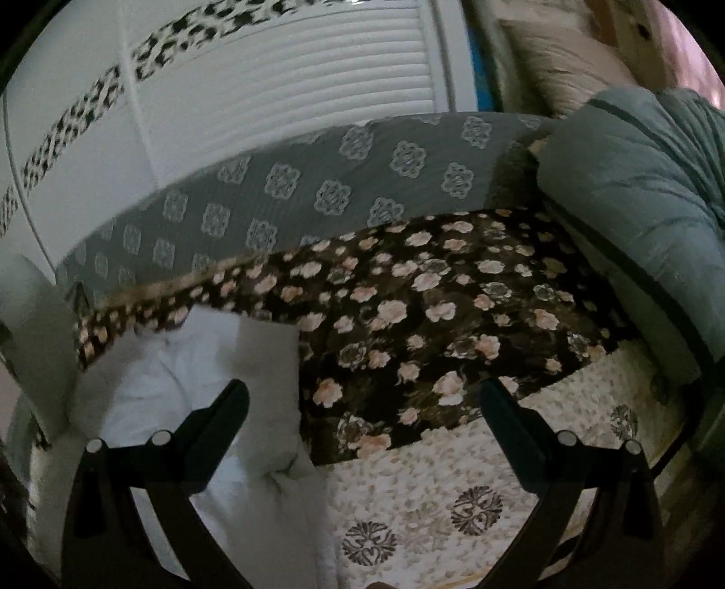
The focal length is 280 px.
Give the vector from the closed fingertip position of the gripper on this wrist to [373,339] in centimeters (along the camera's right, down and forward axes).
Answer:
(1.2, 1.6, 24.2)

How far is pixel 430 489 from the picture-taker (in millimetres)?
213

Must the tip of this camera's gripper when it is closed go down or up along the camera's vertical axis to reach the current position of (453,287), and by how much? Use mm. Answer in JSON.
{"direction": "up", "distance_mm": 56}

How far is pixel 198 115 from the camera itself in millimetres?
601

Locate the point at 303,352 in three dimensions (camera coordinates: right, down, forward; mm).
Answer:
(-84, 74, 379)

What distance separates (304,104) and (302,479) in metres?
0.866

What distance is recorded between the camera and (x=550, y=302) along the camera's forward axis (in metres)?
0.350

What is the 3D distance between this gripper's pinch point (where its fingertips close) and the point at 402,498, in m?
0.174

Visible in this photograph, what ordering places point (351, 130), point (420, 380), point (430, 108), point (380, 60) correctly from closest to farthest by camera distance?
point (420, 380) → point (351, 130) → point (380, 60) → point (430, 108)

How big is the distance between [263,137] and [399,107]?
423mm

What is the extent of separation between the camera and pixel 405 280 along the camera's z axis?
442 millimetres

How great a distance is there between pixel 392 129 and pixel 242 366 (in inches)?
20.60

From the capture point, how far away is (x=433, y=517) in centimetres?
19.0

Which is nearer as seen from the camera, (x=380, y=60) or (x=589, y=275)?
(x=589, y=275)

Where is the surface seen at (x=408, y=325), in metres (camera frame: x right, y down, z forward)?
(0.060, 0.034, 0.376)

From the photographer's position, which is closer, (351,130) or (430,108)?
(351,130)

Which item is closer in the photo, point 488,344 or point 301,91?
point 488,344

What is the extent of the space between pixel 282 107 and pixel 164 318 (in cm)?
65.4

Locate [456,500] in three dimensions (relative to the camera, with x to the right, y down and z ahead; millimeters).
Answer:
(85, 185, 198)

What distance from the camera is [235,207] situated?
560 millimetres

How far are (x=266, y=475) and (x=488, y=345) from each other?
29.3cm

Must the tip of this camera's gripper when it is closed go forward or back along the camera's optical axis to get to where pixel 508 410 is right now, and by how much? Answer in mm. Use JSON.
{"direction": "back", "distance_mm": 46}

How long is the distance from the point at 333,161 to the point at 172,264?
1.564ft

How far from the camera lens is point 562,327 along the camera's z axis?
0.312m

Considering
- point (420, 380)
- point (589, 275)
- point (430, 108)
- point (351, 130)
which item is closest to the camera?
point (420, 380)

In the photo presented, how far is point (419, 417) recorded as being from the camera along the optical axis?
27.3 cm

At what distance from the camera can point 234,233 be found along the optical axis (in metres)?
0.581
